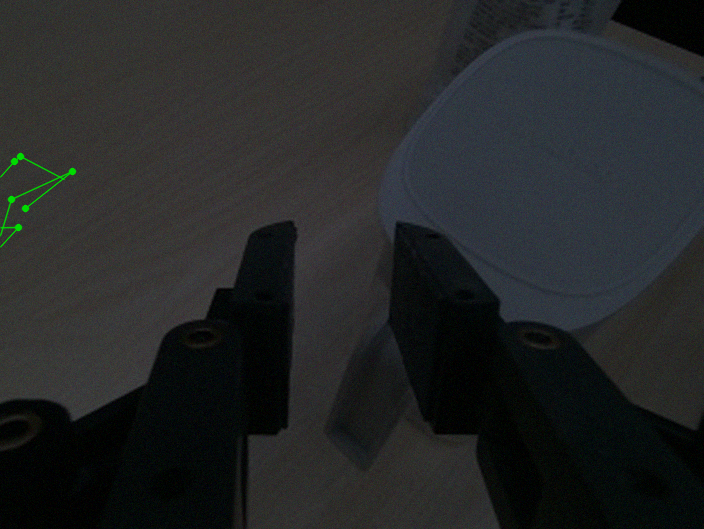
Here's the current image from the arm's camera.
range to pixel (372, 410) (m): 0.160
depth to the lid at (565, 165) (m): 0.148
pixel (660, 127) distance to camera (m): 0.145
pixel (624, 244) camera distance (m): 0.137
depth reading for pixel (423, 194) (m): 0.151
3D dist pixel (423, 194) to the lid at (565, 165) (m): 0.042
